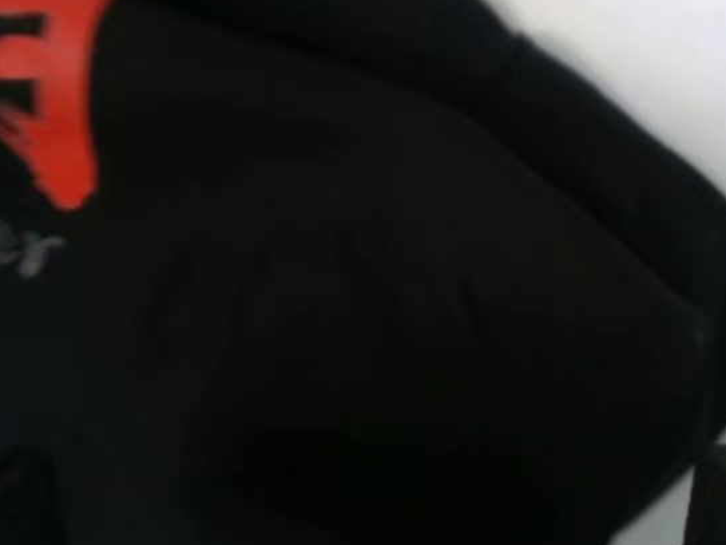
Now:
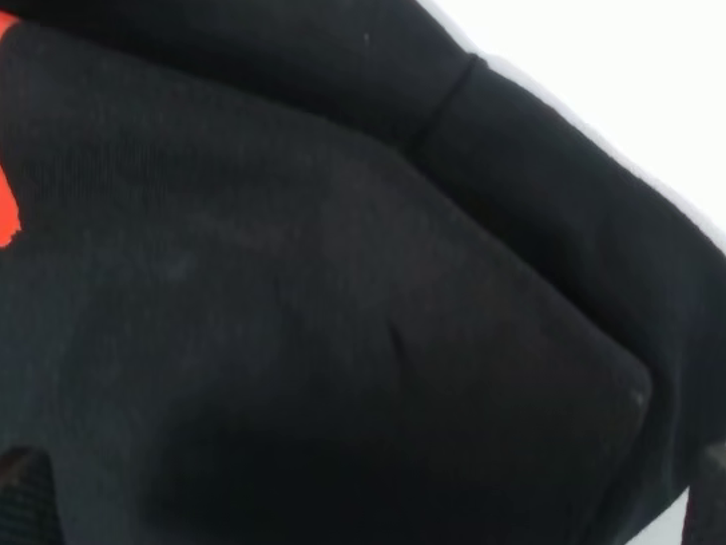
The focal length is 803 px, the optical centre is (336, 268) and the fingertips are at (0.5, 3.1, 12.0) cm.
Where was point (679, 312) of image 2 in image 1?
[710, 272]
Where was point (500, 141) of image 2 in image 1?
[545, 116]
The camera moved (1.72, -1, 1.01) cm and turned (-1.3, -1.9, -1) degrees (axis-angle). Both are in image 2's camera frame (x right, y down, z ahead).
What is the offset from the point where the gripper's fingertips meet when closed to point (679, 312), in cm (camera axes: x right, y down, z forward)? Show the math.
Same point in image 1: (710, 272)
Lens distortion: small
Without the rotation = (710, 272) rotated by (1.3, 1.9, 1) degrees = (743, 261)
Disparity in x = 743 − 679 = 64 px
Pixels from centre = 743 − 336 = 407 px
Depth = (focal length × move right − pixels from centre × move ahead) / disparity = (803 × 1.72 − 407 × 1.01) / 64 = (1381.16 − 411.07) / 64 = 970.09 / 64 = 15.2 cm
Right of the camera = (x − centre x) × depth / focal length = (679 − 336) × 15.2 / 803 = 6.5 cm
Down from the camera = (y − centre y) × depth / focal length = (312 − 268) × 15.2 / 803 = 0.8 cm
From the fingertips = (right, down, depth) − fingertips = (6.5, 0.8, 15.2) − (0.5, 3.1, 12.0) = (6.0, -2.3, 3.2) cm
If I closed now, would that point be between the fingertips? no
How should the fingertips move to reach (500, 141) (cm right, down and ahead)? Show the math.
Same point in image 1: (545, 116)
Lens distortion: small
Without the rotation = (545, 116) rotated by (1.3, 1.9, 1) degrees = (578, 99)
Disparity in x = 578 − 500 = 78 px
Pixels from centre = 578 − 336 = 242 px
Depth = (focal length × move right − pixels from centre × move ahead) / disparity = (803 × 1.72 − 242 × 1.01) / 78 = (1381.16 − 244.42) / 78 = 1136.74 / 78 = 14.6 cm
Right of the camera = (x − centre x) × depth / focal length = (500 − 336) × 14.6 / 803 = 3.0 cm
Down from the camera = (y − centre y) × depth / focal length = (141 − 268) × 14.6 / 803 = -2.3 cm
From the fingertips = (right, down, depth) − fingertips = (3.0, -2.3, 14.6) − (0.5, 3.1, 12.0) = (2.5, -5.4, 2.6) cm
If I closed now, would that point be between the fingertips? no
